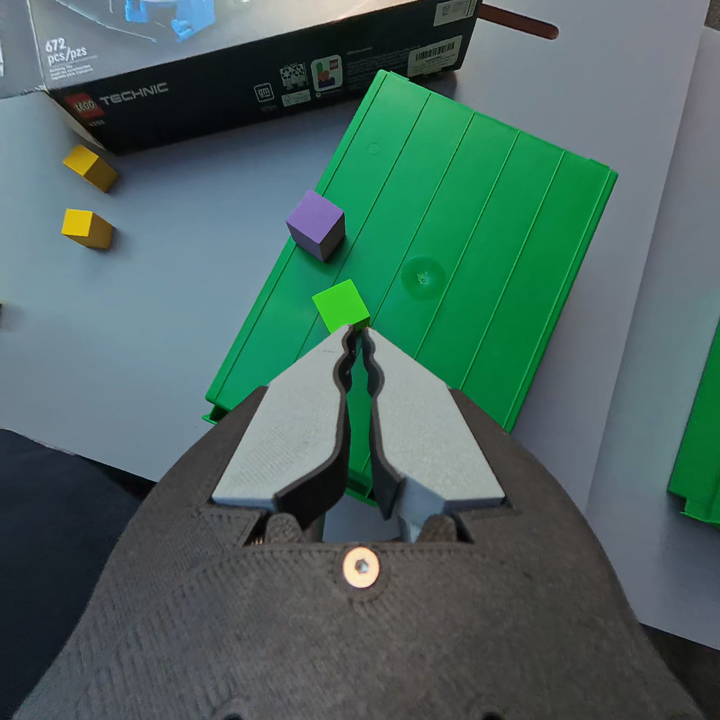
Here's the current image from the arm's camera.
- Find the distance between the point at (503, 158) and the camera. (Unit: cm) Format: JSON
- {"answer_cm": 21.1}
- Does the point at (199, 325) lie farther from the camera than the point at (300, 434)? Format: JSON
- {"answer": true}
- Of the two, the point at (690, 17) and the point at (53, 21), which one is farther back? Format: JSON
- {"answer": "point at (690, 17)"}
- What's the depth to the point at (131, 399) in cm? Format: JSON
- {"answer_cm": 29.1}
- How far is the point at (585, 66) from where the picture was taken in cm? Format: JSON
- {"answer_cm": 33.6}
